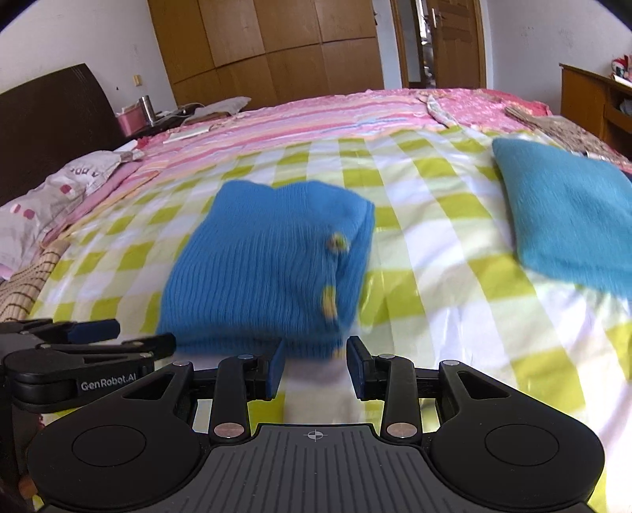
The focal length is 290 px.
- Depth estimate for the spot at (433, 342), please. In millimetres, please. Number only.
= 209
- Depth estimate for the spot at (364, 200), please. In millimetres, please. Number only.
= 312
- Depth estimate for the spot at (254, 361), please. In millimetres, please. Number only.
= 94
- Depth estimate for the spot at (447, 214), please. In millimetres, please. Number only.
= 310
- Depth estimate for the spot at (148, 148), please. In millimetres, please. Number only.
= 1081
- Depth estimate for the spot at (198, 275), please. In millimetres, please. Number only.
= 232
